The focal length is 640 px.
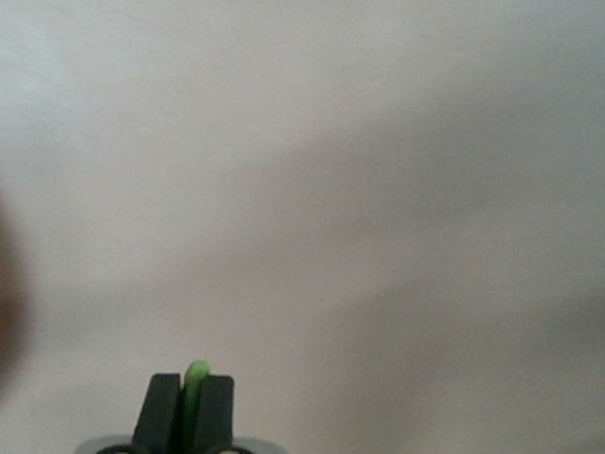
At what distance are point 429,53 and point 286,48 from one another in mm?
56

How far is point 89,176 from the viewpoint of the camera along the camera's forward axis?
26.2 cm

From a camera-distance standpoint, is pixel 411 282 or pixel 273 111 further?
pixel 411 282

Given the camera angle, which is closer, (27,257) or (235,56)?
(235,56)

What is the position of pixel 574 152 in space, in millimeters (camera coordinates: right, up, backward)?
(111, 31, -273)

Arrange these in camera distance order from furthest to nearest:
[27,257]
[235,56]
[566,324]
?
[566,324] → [27,257] → [235,56]

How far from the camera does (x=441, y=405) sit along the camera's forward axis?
1.016 feet

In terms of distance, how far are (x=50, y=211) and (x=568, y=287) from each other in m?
0.23

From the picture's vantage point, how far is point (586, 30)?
25.7 centimetres

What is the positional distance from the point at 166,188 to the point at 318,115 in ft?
0.23

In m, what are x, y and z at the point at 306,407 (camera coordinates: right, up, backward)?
(0.001, -0.084, -0.306)

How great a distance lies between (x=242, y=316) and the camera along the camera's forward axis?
0.29 metres

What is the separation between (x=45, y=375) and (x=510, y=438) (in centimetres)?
22.2

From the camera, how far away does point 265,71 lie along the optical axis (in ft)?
0.83

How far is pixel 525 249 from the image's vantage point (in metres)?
0.29

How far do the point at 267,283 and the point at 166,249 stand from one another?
0.05 metres

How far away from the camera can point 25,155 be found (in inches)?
10.12

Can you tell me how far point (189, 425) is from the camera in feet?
0.48

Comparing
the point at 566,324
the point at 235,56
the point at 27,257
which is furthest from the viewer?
the point at 566,324

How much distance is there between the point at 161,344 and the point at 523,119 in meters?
0.18

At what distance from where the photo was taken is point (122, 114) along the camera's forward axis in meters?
0.26

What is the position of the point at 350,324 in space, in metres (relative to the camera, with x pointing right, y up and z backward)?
(0.021, -0.044, -0.293)

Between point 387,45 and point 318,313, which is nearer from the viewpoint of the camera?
point 387,45
